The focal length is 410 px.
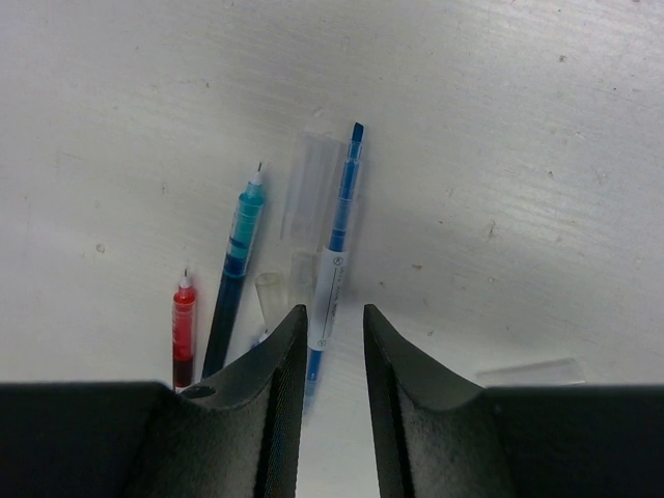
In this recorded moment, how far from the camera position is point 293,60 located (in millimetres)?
127

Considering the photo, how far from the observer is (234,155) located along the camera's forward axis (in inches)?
5.72

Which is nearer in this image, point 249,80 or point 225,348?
point 249,80

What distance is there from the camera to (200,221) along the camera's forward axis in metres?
0.161

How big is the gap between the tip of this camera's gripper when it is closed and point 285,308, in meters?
0.032

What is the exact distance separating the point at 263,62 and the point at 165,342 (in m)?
0.137

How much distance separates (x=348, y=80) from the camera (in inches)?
5.01

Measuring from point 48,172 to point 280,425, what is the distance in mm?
149

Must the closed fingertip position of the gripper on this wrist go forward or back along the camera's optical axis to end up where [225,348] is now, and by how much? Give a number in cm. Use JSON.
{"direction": "forward", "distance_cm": 3.6}

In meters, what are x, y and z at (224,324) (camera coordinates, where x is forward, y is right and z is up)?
(0.177, -0.050, -0.030)

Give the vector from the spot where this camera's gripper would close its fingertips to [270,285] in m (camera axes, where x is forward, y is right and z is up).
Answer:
(0.020, -0.028, 0.005)

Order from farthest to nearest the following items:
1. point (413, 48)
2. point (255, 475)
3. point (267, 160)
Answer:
point (267, 160) → point (413, 48) → point (255, 475)

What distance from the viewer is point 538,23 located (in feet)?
0.368

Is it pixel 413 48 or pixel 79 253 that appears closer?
pixel 413 48

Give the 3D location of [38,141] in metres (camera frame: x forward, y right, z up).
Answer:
(0.156, -0.117, 0.044)

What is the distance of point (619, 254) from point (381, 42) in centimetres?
10.7

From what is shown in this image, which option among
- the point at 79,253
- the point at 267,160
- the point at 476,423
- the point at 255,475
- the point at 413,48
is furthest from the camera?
the point at 79,253

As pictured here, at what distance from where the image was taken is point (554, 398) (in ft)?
0.110

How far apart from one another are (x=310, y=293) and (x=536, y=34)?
0.381 ft

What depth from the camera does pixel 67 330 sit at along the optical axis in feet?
0.669

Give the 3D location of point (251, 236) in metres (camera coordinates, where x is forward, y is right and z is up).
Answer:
(0.154, -0.033, 0.007)

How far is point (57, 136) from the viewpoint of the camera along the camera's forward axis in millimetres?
153

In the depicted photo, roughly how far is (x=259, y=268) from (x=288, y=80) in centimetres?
7.3

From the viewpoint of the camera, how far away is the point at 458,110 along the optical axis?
126 mm

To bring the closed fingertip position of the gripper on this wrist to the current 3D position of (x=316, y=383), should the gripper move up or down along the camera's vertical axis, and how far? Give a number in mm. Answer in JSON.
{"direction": "down", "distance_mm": 42}

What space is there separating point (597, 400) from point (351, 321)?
0.140 m

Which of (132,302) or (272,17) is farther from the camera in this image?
(132,302)
